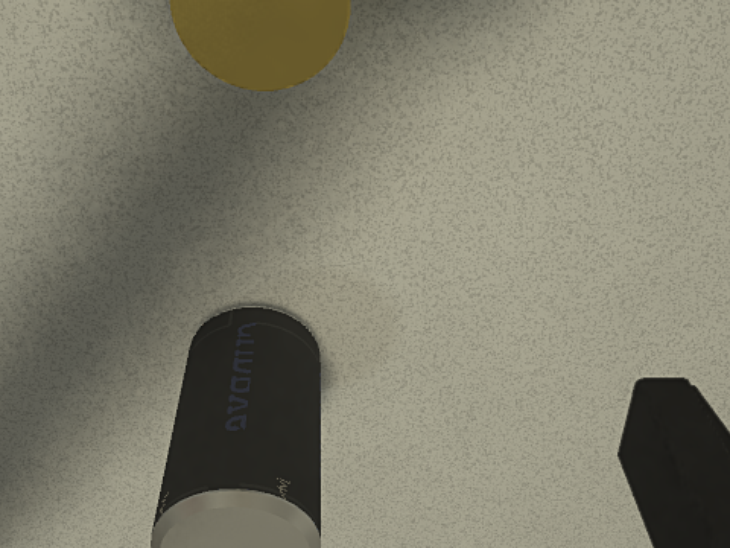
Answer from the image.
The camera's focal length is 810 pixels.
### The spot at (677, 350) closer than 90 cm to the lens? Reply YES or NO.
YES

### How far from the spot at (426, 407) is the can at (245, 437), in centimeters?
14.5 cm

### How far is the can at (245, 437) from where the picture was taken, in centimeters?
32.0 cm

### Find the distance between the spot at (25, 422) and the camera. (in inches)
17.1 in

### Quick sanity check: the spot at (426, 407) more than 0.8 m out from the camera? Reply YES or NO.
NO

